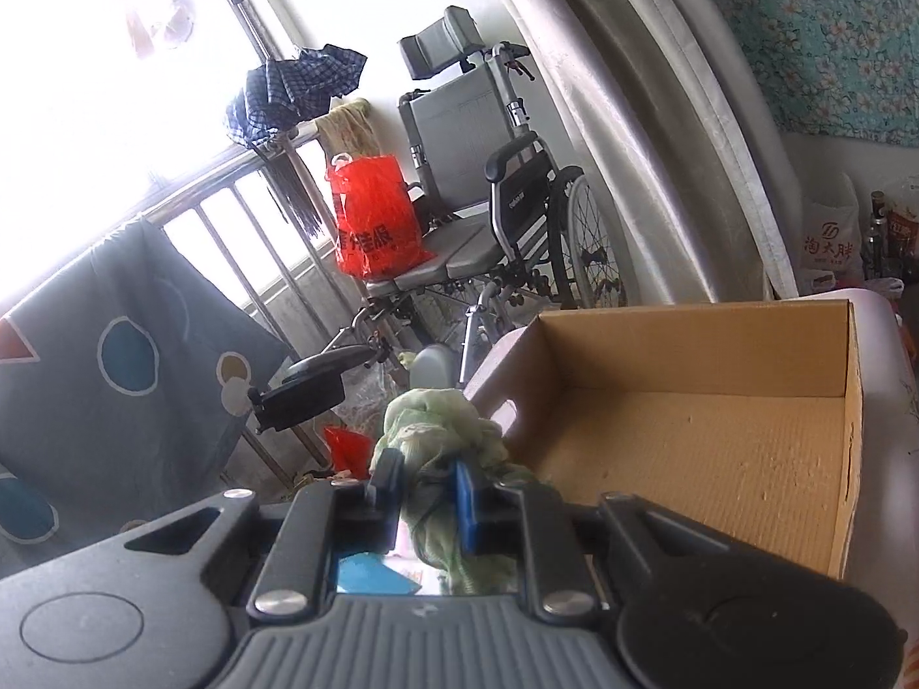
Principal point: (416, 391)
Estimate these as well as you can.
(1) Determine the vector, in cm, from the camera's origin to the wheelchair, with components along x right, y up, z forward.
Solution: [21.9, 33.2, 115.4]
